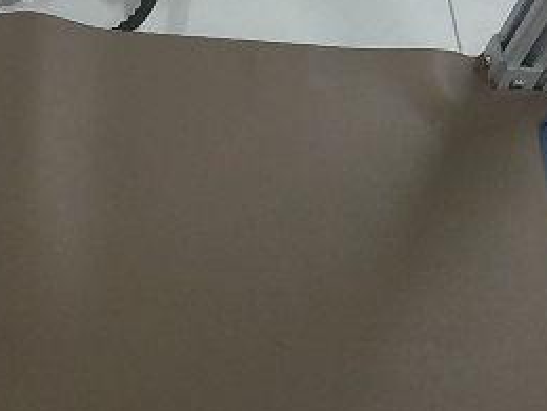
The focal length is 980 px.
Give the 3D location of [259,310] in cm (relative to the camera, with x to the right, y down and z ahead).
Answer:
(-0.8, 6.1, 56.6)

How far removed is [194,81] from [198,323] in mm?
175

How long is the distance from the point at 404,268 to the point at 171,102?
182 millimetres

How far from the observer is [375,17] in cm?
86.1

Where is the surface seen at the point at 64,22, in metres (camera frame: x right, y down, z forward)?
(-0.140, -0.122, 0.645)

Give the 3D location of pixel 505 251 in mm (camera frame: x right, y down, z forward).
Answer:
(144, 29, 622)

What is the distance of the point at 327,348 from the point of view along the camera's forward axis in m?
0.562

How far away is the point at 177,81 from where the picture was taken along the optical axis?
2.106ft

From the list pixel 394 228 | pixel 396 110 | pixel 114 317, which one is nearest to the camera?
pixel 114 317

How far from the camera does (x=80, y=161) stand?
595 mm

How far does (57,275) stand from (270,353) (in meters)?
0.129

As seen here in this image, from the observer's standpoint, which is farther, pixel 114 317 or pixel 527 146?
pixel 527 146

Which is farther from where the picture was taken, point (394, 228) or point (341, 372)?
point (394, 228)

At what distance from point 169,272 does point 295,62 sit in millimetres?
188

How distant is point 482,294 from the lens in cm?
60.3

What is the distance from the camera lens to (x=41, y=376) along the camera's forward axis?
519mm

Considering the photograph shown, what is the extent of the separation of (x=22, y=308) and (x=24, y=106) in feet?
0.458

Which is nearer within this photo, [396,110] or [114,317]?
[114,317]

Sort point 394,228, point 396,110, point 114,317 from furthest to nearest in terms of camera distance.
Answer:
point 396,110
point 394,228
point 114,317

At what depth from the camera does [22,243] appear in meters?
0.558

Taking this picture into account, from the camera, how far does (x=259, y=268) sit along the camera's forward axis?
0.580 metres

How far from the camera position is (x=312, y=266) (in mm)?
588

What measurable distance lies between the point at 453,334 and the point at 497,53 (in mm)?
205
